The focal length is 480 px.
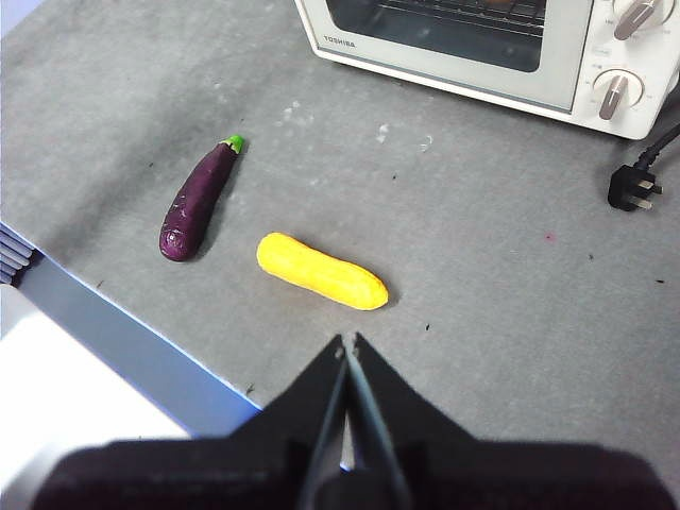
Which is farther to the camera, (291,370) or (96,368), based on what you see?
(96,368)

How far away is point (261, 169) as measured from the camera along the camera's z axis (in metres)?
0.53

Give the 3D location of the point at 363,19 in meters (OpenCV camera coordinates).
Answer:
(0.016, -0.246, 0.505)

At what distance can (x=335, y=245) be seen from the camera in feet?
1.51

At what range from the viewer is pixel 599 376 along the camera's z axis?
354mm

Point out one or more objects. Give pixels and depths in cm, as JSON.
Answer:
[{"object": "eggplant", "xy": [197, 199], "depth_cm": 48.6}, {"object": "corn cob", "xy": [321, 272], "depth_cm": 41.2}, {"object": "oven", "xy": [498, 41], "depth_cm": 41.2}]

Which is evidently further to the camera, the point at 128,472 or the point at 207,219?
the point at 207,219

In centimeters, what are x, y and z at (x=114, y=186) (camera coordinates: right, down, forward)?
(-27.7, -7.9, 56.9)

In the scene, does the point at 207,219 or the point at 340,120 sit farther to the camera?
the point at 340,120

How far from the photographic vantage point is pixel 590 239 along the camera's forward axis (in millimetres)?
404

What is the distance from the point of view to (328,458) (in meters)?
0.10

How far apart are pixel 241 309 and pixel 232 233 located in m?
0.09

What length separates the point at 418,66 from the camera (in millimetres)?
482

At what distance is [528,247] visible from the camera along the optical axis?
16.27 inches

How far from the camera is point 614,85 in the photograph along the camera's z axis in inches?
14.41

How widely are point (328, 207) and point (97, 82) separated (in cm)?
42.8

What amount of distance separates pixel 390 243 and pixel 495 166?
126 mm

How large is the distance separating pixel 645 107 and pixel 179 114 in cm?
50.3
